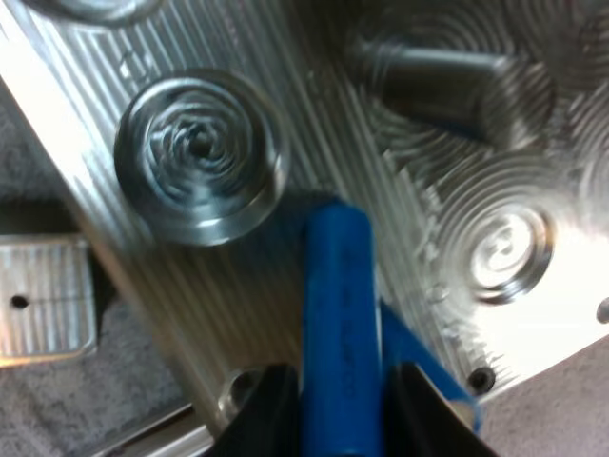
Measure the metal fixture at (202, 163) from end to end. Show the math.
True span ≈ 4.2 cm
Endpoints: (202, 70), (202, 244)
Span in the image = 244 − 70 = 174 px
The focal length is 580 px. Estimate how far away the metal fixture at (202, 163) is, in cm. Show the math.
Depth = focal length × true span ÷ span in the image = 580 × 4.2 ÷ 174 = 14.0 cm
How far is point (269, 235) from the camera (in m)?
0.148
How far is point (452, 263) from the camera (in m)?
0.167
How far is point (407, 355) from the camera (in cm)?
13.8
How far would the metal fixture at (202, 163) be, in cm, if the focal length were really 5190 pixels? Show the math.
Depth = focal length × true span ÷ span in the image = 5190 × 4.2 ÷ 174 = 125.3 cm
